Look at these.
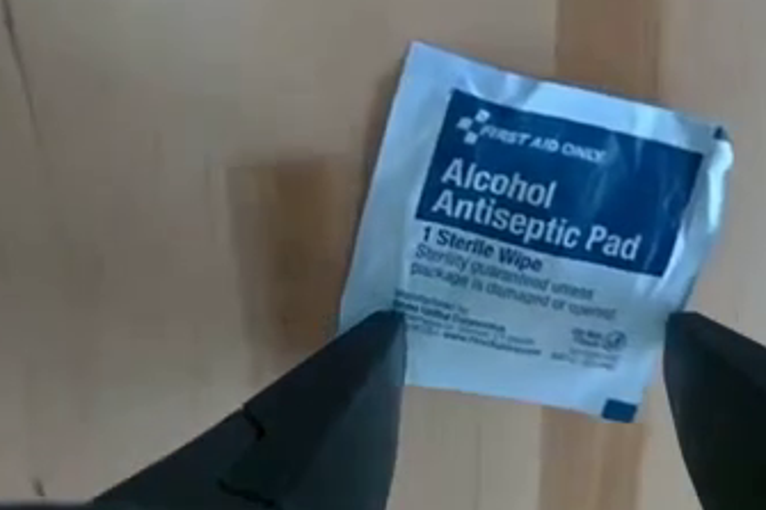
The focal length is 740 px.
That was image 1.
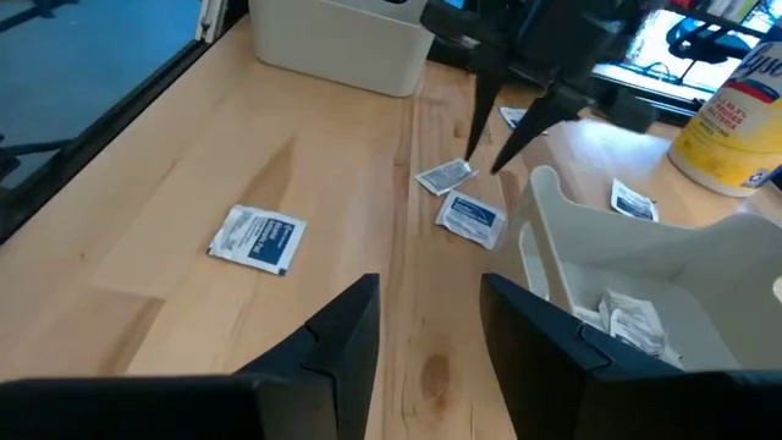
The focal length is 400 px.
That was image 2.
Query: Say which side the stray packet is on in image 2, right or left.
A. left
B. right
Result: A. left
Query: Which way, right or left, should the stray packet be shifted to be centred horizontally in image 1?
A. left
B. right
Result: A. left
